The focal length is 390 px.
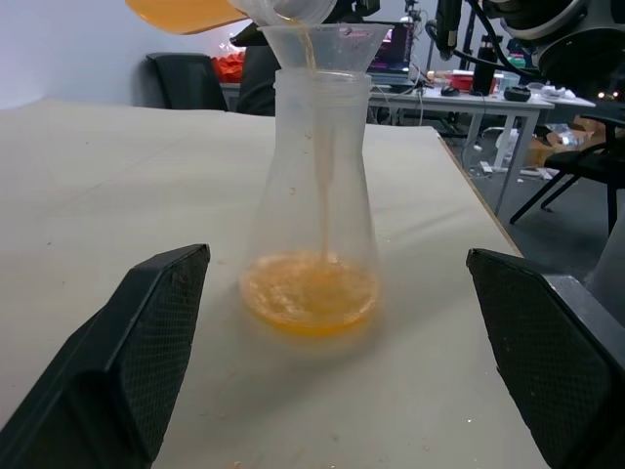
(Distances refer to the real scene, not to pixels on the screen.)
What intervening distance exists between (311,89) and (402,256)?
0.571ft

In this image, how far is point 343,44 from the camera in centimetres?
15.1

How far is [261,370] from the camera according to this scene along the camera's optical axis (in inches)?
7.54

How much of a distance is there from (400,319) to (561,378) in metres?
0.164

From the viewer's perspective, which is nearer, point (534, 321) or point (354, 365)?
point (534, 321)

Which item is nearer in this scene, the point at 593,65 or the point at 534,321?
the point at 534,321

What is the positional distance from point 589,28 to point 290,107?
26.1cm

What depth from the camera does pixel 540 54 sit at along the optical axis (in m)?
0.301

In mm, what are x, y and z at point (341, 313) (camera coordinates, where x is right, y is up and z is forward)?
(18, -43, 216)

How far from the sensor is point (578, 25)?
0.918 ft

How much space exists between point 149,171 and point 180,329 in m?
0.404

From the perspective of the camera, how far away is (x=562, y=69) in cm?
30.4

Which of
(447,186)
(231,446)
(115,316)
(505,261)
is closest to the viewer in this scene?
(115,316)

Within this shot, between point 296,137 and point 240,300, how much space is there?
0.112m

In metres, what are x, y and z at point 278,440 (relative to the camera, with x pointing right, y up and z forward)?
(-0.013, -0.085, 0.160)

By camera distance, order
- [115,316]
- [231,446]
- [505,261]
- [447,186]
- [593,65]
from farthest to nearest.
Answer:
1. [447,186]
2. [593,65]
3. [231,446]
4. [505,261]
5. [115,316]

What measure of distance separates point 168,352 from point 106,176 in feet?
1.340

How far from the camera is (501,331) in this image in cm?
8.6

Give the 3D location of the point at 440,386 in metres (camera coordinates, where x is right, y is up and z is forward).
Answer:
(0.064, -0.073, 0.186)

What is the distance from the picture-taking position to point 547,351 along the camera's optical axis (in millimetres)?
69

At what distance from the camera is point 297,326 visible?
20.9cm

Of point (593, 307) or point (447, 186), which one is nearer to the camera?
point (593, 307)

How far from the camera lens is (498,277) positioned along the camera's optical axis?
88mm
